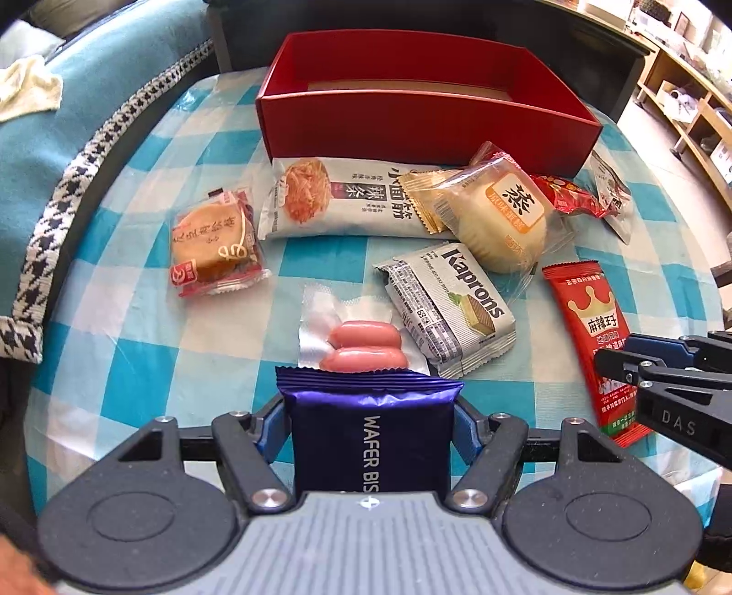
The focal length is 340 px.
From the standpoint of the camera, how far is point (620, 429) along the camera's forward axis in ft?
0.538

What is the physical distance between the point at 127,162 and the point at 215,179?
119 mm

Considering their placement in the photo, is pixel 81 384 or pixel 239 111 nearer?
pixel 81 384

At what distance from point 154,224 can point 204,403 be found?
0.154 m

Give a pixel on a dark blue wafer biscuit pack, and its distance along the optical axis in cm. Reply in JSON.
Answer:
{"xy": [371, 435], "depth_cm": 12.2}

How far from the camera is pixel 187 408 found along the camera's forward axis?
172mm

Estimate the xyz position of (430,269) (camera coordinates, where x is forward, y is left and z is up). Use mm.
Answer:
(196, -36, 28)

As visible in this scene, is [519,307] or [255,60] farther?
[255,60]

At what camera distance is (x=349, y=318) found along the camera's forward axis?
0.195m

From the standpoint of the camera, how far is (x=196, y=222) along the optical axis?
199 millimetres

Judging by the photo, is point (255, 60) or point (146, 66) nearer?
point (146, 66)

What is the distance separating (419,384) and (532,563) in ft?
0.297

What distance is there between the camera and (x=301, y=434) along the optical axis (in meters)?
0.122

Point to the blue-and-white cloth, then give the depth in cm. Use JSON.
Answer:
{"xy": [137, 348], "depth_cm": 18.4}

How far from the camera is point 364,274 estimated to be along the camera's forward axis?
212 mm

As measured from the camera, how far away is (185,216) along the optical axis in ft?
0.663

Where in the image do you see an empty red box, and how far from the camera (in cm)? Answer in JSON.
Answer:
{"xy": [426, 115], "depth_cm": 21.2}

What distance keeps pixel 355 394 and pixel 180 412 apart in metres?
0.117

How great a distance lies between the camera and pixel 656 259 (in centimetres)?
22.9

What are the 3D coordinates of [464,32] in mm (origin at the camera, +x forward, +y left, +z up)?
(305, -122, 362)
